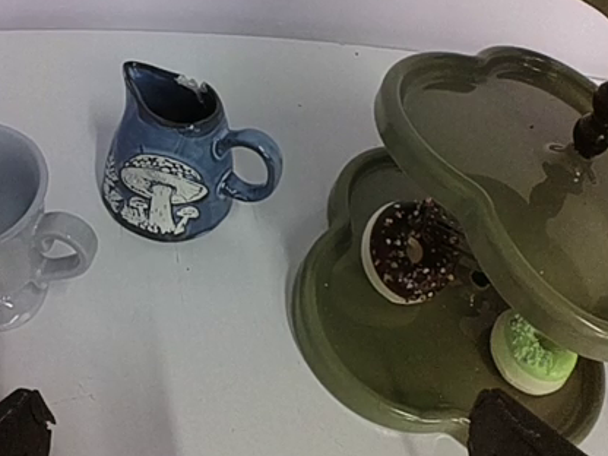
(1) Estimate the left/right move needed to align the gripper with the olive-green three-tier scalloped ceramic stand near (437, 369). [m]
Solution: right by 0.113
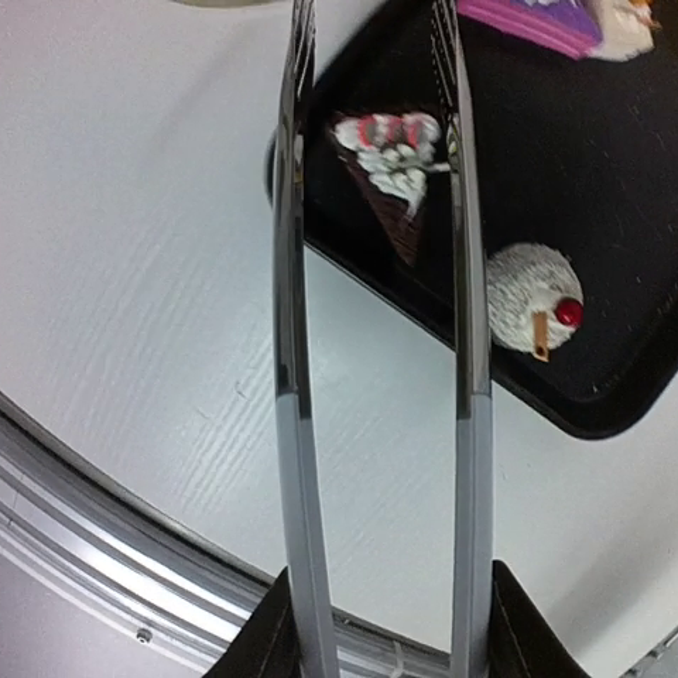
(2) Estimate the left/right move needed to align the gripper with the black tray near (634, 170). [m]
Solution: right by 0.134
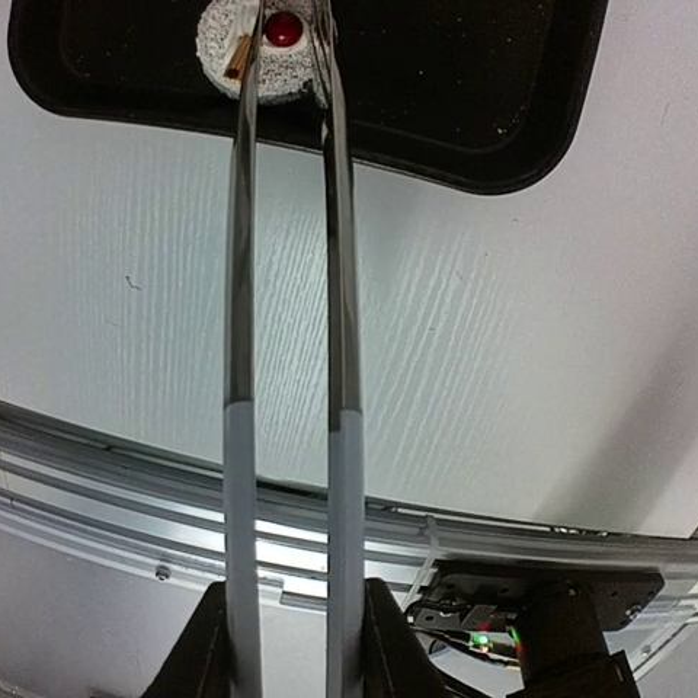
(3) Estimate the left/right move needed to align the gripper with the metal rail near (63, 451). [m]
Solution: left by 0.149
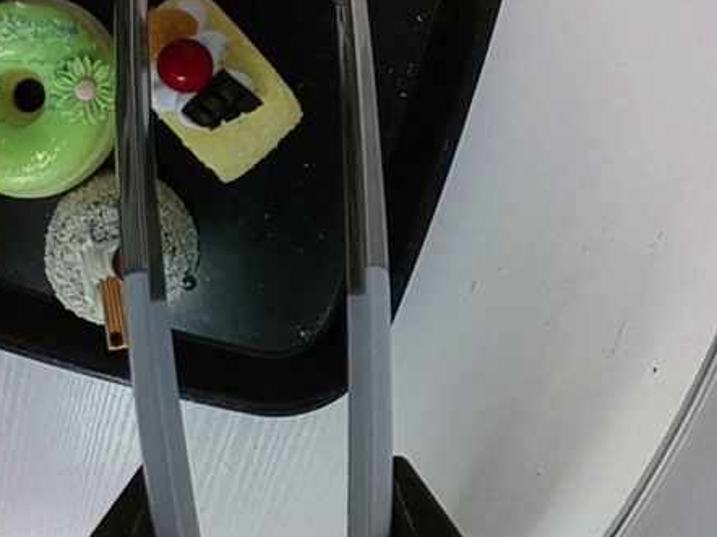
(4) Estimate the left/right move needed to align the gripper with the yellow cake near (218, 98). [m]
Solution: left by 0.014
